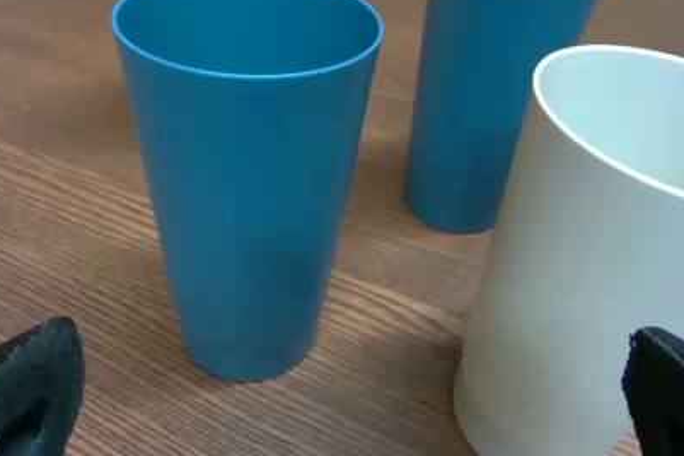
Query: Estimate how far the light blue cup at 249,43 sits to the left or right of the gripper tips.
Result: 4.7 cm to the left, more or less.
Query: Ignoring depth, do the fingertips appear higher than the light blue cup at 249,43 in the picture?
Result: No.
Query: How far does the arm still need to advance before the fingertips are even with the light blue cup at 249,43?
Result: 16.1 cm from the fingertips.
